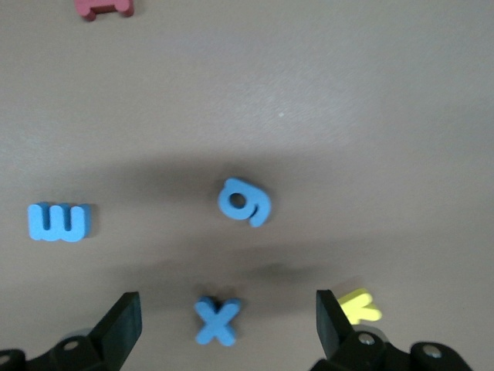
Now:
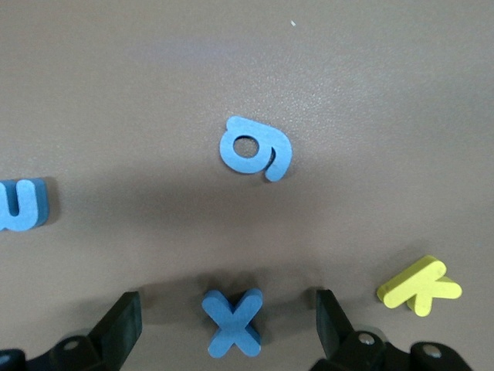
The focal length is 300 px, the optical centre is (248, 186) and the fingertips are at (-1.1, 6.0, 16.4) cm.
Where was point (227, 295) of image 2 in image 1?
[213, 301]
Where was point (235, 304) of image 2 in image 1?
[219, 307]
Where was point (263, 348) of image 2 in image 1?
[236, 341]
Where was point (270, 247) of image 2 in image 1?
[248, 271]
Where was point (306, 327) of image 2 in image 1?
[268, 329]
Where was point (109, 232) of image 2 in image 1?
[133, 247]
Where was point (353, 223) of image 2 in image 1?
[311, 259]
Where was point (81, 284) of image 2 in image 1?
[107, 280]
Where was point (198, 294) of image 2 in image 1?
[192, 298]
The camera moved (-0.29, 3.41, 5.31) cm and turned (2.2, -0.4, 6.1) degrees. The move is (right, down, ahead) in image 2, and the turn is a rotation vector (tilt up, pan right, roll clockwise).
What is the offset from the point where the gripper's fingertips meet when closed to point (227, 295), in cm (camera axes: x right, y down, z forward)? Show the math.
Same point in image 1: (213, 301)
Lens distortion: small
Corrected for the turn = (213, 301) rotated by (-2.2, 0.4, -6.1) degrees = (228, 317)
Parallax in y = 317 − 295 = 22 px
Pixels from centre = 317 − 186 = 131 px
Depth = (focal length × move down − pixels from centre × move ahead) / parallax = (300 × 3.41 − 131 × 5.31) / 22 = (1023 − 695.61) / 22 = 327.39 / 22 = 14.9 cm
Right of the camera = (x − centre x) × depth / focal length = (227 − 248) × 14.9 / 300 = -1.0 cm
Down from the camera = (y − centre y) × depth / focal length = (295 − 186) × 14.9 / 300 = 5.4 cm
From the fingertips = (right, down, depth) − fingertips = (-1.0, 5.4, 14.9) − (-1.1, 6.0, 16.4) = (0.1, -0.6, -1.5) cm
Is that point where the fingertips would close? yes
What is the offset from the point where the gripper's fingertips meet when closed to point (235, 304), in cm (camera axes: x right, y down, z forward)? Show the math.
Same point in image 1: (219, 307)
Lens distortion: small
Corrected for the turn = (219, 307) rotated by (-2.2, 0.4, -6.1) degrees = (234, 323)
Parallax in y = 323 − 304 = 19 px
Pixels from centre = 323 − 186 = 137 px
Depth = (focal length × move down − pixels from centre × move ahead) / parallax = (300 × 3.41 − 137 × 5.31) / 19 = (1023 − 727.47) / 19 = 295.53 / 19 = 15.6 cm
Right of the camera = (x − centre x) × depth / focal length = (235 − 248) × 15.6 / 300 = -0.7 cm
Down from the camera = (y − centre y) × depth / focal length = (304 − 186) × 15.6 / 300 = 6.1 cm
From the fingertips = (right, down, depth) − fingertips = (-0.7, 6.1, 15.6) − (-1.1, 6.0, 16.4) = (0.4, 0.1, -0.8) cm
Is that point where the fingertips would close? yes
